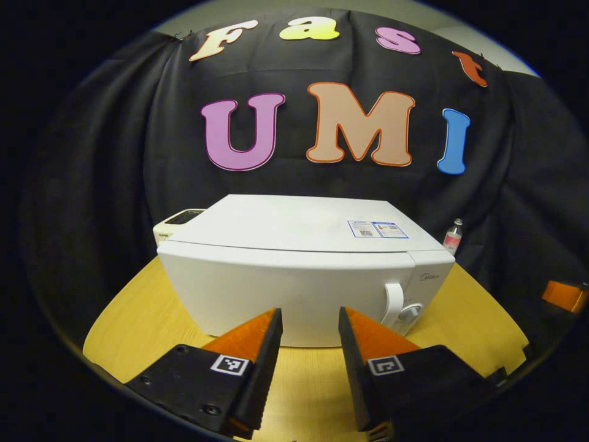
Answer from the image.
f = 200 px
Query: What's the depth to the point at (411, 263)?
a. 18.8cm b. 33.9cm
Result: a
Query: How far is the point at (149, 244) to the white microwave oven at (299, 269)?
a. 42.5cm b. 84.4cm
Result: b
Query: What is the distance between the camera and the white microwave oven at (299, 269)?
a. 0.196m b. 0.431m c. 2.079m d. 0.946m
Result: a
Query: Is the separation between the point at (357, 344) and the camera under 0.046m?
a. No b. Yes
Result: a
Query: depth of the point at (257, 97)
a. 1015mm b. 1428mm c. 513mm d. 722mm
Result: c
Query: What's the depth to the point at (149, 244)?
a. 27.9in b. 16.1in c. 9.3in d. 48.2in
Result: a
